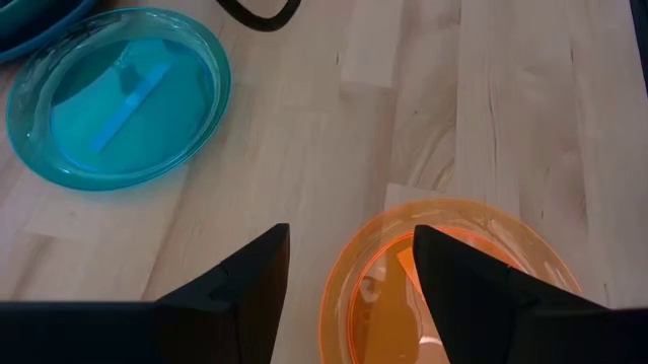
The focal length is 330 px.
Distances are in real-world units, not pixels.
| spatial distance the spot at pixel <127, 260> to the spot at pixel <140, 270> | 1.1 cm |
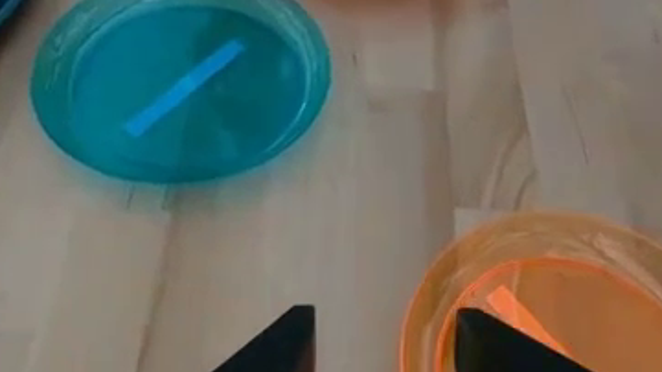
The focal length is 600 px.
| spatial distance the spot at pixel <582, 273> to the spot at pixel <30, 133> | 28.2 cm |
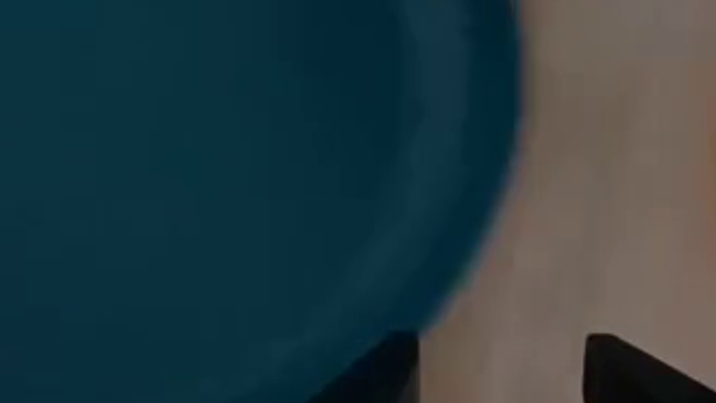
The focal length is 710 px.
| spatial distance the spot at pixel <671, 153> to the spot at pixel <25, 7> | 19.5 cm |
